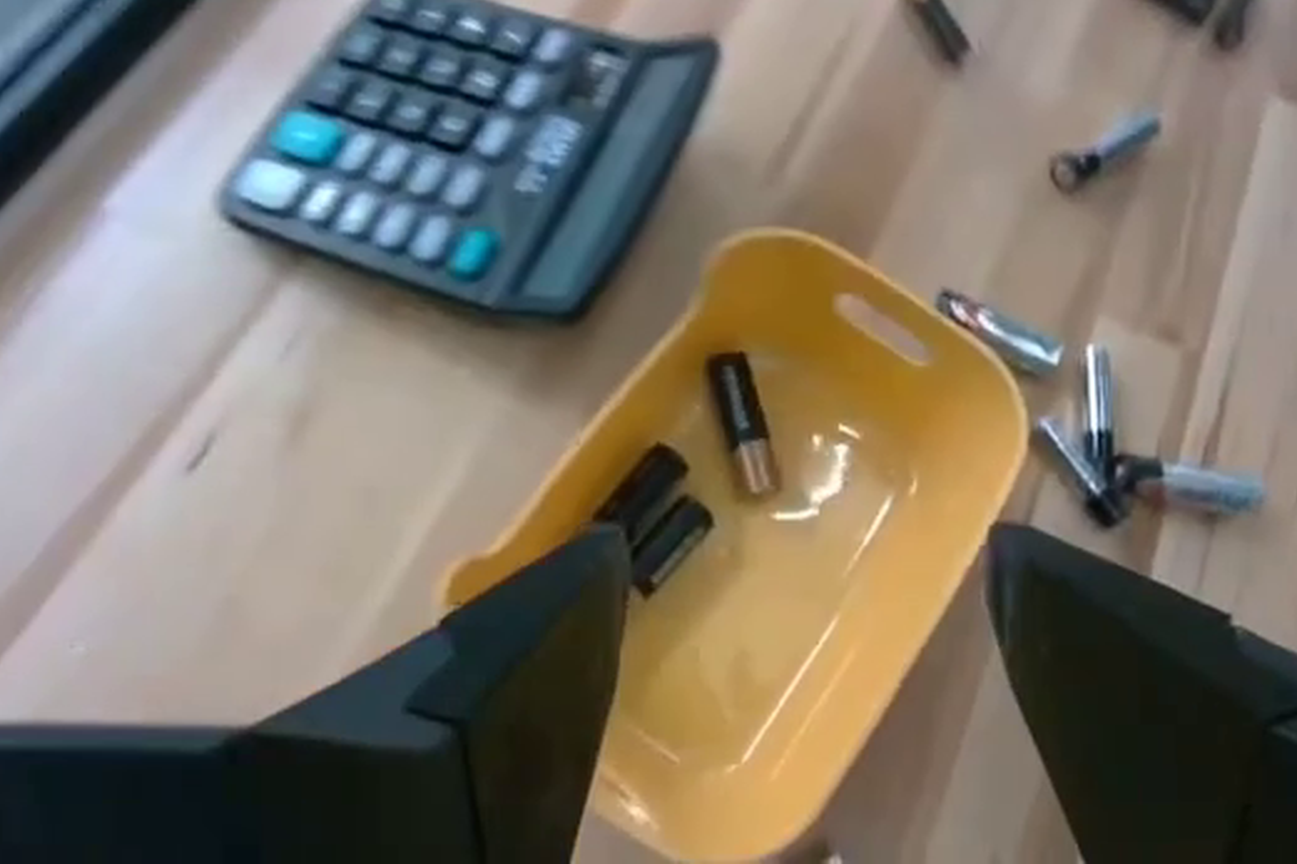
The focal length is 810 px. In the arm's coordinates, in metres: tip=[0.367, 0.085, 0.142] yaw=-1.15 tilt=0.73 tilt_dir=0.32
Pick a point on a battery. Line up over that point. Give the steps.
Battery: pixel (1029, 352)
Going straight down, the gripper lands at: (736, 663)
Error right in the picture ≈ 0.104 m
Error up in the picture ≈ 0.108 m
Picture right, in the arm's axes = (cos(yaw), sin(yaw)) = (cos(-1.15), sin(-1.15)) = (0.408, -0.913)
Picture up, in the arm's axes = (-sin(yaw), cos(yaw)) = (0.913, 0.408)
Move = error right · picture right + error up · picture up = 0.104 · (0.408, -0.913) + 0.108 · (0.913, 0.408) = (0.141, -0.051) m
New position = tip + move = (0.367, 0.085) + (0.141, -0.051) = (0.508, 0.034) m
Length of the move = √(0.141² + (-0.051)²) = 0.150 m
Already lined up (within 0.02 m)? 0.150 ≥ 0.02, so no
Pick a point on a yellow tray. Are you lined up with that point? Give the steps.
Yellow tray: pixel (775, 641)
Going straight down, the gripper lands at: (736, 663)
Error right in the picture ≈ 0.012 m
Error up in the picture ≈ 0.007 m
Picture right, in the arm's axes = (cos(yaw), sin(yaw)) = (cos(-1.15), sin(-1.15)) = (0.408, -0.913)
Picture up, in the arm's axes = (-sin(yaw), cos(yaw)) = (0.913, 0.408)
Move = error right · picture right + error up · picture up = 0.012 · (0.408, -0.913) + 0.007 · (0.913, 0.408) = (0.011, -0.008) m
New position = tip + move = (0.367, 0.085) + (0.011, -0.008) = (0.378, 0.077) m
Length of the move = √(0.011² + (-0.008)²) = 0.014 m
Lined up (within 0.02 m)? 0.014 < 0.02, so yes
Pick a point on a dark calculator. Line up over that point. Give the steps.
Dark calculator: pixel (454, 165)
Going straight down, the gripper lands at: (736, 663)
Error right in the picture ≈ -0.098 m
Error up in the picture ≈ 0.157 m
Picture right, in the arm's axes = (cos(yaw), sin(yaw)) = (cos(-1.15), sin(-1.15)) = (0.408, -0.913)
Picture up, in the arm's axes = (-sin(yaw), cos(yaw)) = (0.913, 0.408)
Move = error right · picture right + error up · picture up = -0.098 · (0.408, -0.913) + 0.157 · (0.913, 0.408) = (0.103, 0.154) m
New position = tip + move = (0.367, 0.085) + (0.103, 0.154) = (0.470, 0.239) m
Length of the move = √(0.103² + 0.154²) = 0.185 m
Already lined up (within 0.02 m)? 0.185 ≥ 0.02, so no
